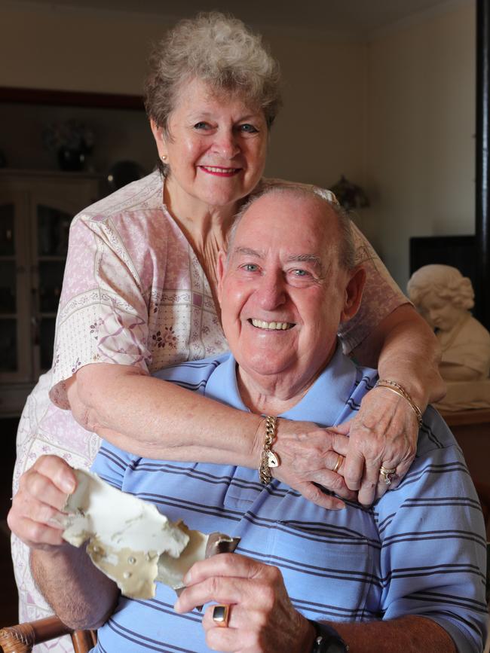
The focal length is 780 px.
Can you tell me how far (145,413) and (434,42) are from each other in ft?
16.7

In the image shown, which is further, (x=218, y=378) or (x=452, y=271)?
(x=452, y=271)

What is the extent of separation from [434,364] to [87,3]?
5.01 m

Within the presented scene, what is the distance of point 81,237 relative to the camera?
61.9 inches

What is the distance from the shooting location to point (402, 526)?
123cm

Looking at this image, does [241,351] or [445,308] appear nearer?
[241,351]

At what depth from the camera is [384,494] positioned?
1.27 metres

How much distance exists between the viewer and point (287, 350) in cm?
135

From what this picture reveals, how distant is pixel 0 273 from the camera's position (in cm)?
689

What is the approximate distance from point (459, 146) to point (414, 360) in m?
4.38

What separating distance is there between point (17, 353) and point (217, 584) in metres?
6.38

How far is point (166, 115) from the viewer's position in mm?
1651

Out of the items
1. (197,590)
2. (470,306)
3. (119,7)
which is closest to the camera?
(197,590)

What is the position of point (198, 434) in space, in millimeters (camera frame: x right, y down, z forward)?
(-76, 179, 1291)

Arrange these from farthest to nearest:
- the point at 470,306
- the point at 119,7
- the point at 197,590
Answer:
the point at 119,7, the point at 470,306, the point at 197,590

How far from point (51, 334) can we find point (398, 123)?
3.54 m

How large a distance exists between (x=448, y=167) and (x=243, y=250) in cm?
452

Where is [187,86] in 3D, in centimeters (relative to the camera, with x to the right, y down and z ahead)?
(-12, -49, 160)

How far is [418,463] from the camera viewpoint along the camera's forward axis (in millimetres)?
1265

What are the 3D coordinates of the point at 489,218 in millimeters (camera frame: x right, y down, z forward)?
(1354, -601, 4332)

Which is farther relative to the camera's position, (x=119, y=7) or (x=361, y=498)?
(x=119, y=7)

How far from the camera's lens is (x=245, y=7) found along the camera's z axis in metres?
5.75

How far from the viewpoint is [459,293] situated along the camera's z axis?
2.67 metres
